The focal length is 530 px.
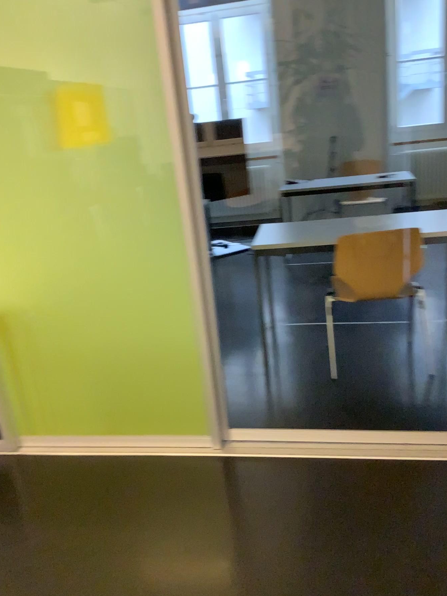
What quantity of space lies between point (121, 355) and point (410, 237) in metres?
1.60

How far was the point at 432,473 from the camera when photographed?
83.7 inches

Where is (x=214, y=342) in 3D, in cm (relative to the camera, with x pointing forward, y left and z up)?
(231, 4, -19)

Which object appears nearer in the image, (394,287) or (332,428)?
(332,428)

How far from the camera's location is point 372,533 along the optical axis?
1.84 metres

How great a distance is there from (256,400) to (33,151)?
1.59 metres

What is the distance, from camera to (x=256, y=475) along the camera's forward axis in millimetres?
2216

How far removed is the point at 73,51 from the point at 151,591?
1.89m

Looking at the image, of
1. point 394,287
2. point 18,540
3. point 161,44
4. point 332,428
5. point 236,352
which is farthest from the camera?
point 236,352

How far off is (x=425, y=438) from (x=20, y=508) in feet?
5.61

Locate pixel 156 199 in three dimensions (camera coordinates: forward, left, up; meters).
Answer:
(2.11, 0.26, 0.39)

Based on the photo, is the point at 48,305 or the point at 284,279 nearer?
the point at 48,305

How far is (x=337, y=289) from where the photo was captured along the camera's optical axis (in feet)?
9.38

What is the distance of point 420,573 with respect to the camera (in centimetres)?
166

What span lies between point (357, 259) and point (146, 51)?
4.76 ft

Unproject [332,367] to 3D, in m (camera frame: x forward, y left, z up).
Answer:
(3.06, -0.62, -0.40)

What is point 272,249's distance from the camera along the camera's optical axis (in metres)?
3.09

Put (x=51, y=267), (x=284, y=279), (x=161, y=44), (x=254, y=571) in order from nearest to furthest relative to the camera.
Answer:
(x=254, y=571) < (x=161, y=44) < (x=51, y=267) < (x=284, y=279)

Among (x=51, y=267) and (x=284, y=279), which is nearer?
(x=51, y=267)

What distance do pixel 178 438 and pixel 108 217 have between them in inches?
40.9

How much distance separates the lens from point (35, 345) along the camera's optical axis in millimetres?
2423

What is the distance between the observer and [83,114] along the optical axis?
204 cm

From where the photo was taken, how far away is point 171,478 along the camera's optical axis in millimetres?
2258
